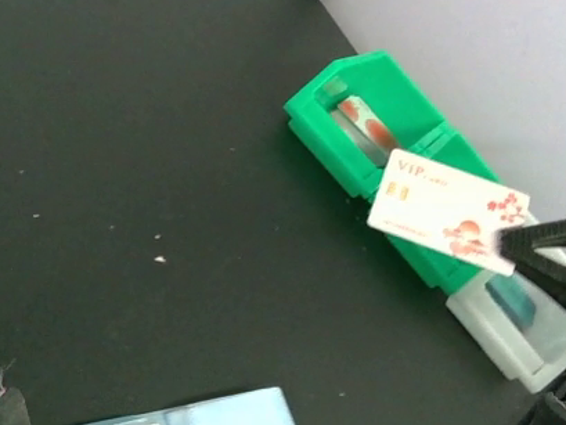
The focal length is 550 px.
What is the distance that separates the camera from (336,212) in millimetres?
519

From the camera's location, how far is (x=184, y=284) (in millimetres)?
352

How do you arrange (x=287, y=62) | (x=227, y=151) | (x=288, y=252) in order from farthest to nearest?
1. (x=287, y=62)
2. (x=227, y=151)
3. (x=288, y=252)

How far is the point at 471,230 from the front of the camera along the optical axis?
1.010 feet

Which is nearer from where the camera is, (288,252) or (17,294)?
(17,294)

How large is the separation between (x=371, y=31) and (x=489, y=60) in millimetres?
200

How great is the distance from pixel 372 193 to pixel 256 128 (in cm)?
12.5

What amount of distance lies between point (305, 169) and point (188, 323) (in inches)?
9.29

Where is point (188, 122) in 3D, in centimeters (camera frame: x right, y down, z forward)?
(-7.9, -7.5, 45.8)

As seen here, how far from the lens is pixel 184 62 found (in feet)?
1.664

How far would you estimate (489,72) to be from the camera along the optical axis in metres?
0.761

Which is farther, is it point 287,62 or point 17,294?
point 287,62

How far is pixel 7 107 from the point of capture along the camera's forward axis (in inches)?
13.72

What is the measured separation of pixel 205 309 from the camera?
350 mm

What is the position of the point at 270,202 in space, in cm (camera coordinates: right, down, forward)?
(-1.1, -0.8, 46.3)

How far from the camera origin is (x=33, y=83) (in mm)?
374

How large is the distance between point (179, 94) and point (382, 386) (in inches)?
11.57

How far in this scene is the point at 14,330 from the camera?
0.267 meters

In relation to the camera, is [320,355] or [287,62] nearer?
[320,355]

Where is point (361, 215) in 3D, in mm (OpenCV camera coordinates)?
(78, 3, 543)

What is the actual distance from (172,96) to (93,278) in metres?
0.206

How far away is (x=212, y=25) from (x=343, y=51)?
0.834 ft

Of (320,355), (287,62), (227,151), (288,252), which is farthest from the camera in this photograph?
(287,62)
